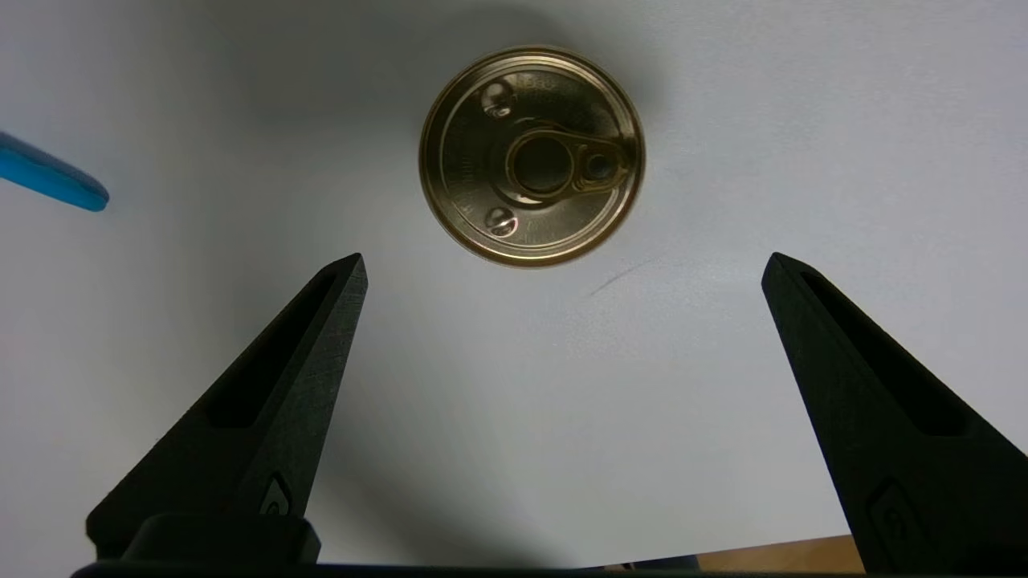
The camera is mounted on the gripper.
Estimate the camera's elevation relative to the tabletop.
Roughly 19.2 centimeters

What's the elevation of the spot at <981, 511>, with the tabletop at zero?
Roughly 14.7 centimeters

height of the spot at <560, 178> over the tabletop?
Roughly 3.7 centimeters

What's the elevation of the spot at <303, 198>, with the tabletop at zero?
Roughly 0.0 centimeters

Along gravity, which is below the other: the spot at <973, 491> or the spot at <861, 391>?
The spot at <861, 391>

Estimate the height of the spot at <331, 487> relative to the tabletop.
Roughly 0.0 centimeters

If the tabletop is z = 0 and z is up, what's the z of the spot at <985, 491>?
Roughly 14.4 centimeters

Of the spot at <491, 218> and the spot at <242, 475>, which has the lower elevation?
The spot at <491, 218>

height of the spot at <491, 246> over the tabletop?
Roughly 3.7 centimeters

